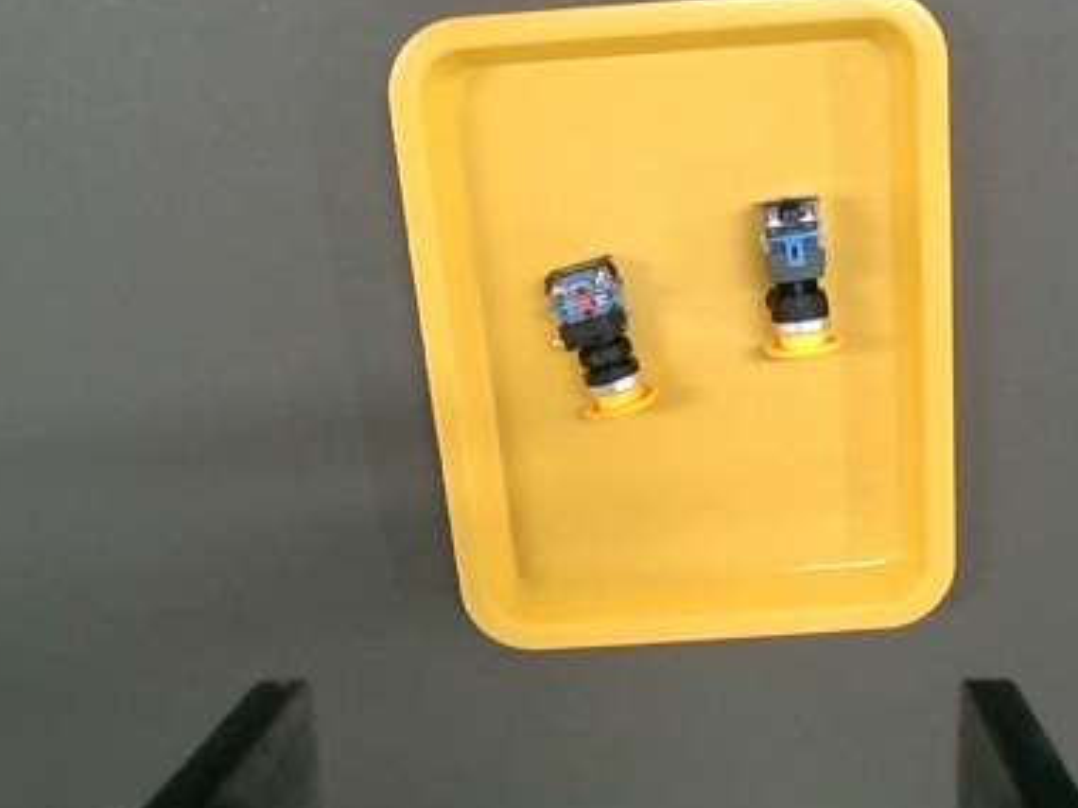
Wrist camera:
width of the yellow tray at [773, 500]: 26.3 centimeters
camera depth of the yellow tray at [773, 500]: 60.2 centimeters
